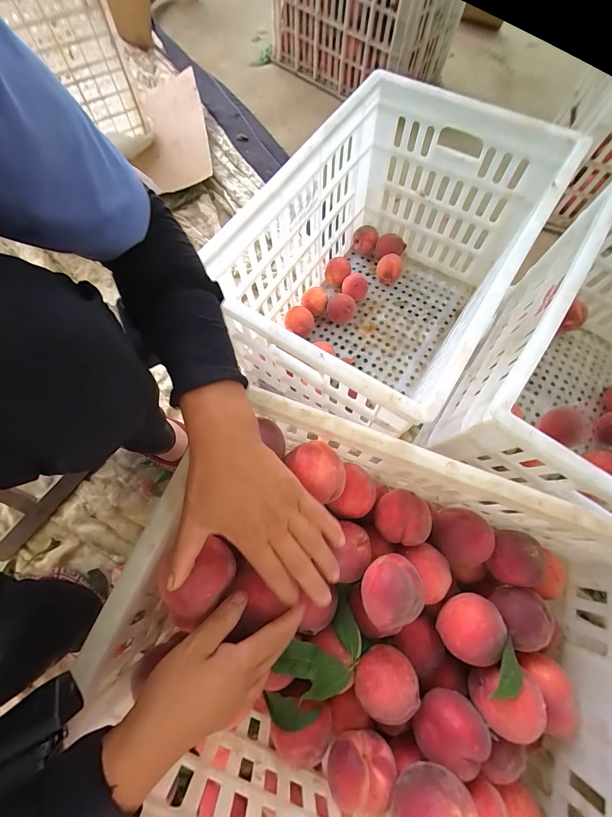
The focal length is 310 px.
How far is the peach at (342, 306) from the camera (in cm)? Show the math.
Edge pixels: (340, 292), (340, 324)
True span ≈ 6.8 cm
Apparent span = 324 - 292 = 32 px
Depth = focal length * true span / apparent span = 310 * 6.8 / 32 = 65.9 cm
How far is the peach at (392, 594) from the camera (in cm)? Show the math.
Edge pixels: (392, 553), (392, 635)
True span ≈ 8.7 cm
Apparent span = 635 - 553 = 82 px
Depth = focal length * true span / apparent span = 310 * 8.7 / 82 = 32.9 cm
